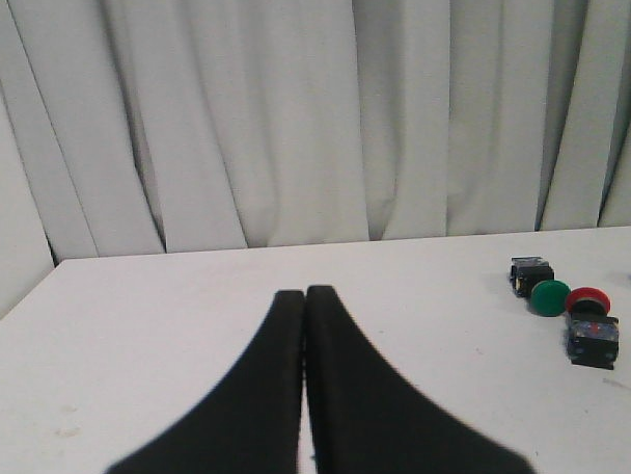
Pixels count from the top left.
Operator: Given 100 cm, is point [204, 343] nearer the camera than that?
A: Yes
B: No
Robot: A
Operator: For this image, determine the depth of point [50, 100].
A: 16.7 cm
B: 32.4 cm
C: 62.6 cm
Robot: C
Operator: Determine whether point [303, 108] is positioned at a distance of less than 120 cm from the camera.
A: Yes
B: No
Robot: A
